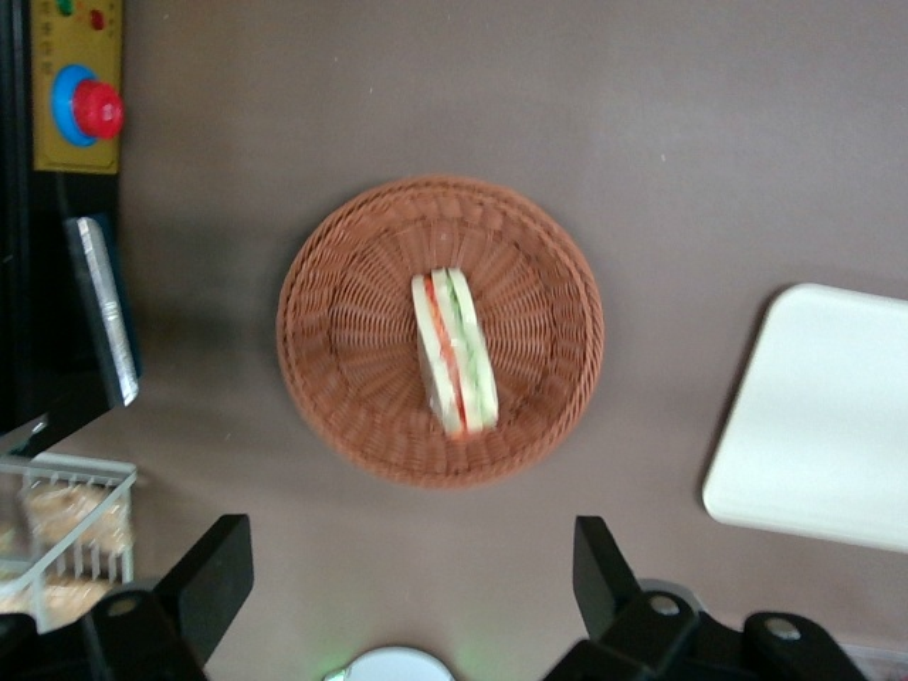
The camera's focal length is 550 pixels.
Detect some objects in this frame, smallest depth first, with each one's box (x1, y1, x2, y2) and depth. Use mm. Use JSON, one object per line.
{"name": "white wire basket", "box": [0, 453, 136, 631], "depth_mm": 460}
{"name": "sandwich", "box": [411, 268, 498, 438], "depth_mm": 461}
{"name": "brown wicker basket", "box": [277, 176, 604, 488], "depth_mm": 537}
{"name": "packaged bread", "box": [23, 484, 133, 555], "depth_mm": 565}
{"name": "white tray", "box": [704, 284, 908, 552], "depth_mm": 572}
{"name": "packaged bread", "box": [44, 576, 112, 629], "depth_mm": 603}

